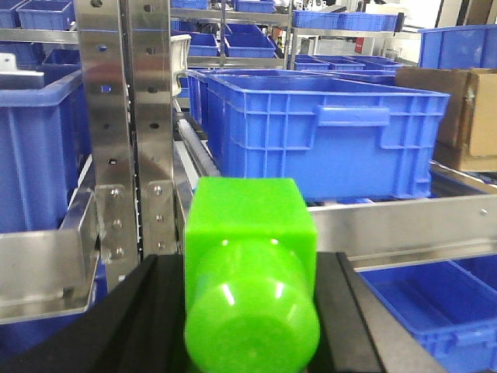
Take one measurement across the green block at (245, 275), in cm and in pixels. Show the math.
Real span ~ 3.0 cm
Edge pixels: (184, 275), (315, 275)
Span in the image = 315 - 184 = 131 px
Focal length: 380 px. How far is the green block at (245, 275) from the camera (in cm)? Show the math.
Depth = focal length * real span / span in the image = 380 * 3.0 / 131 = 8.7 cm
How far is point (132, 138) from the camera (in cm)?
52.0
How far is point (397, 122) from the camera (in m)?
0.541
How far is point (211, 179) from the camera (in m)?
0.112
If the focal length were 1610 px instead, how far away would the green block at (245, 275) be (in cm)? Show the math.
Depth = focal length * real span / span in the image = 1610 * 3.0 / 131 = 36.9 cm
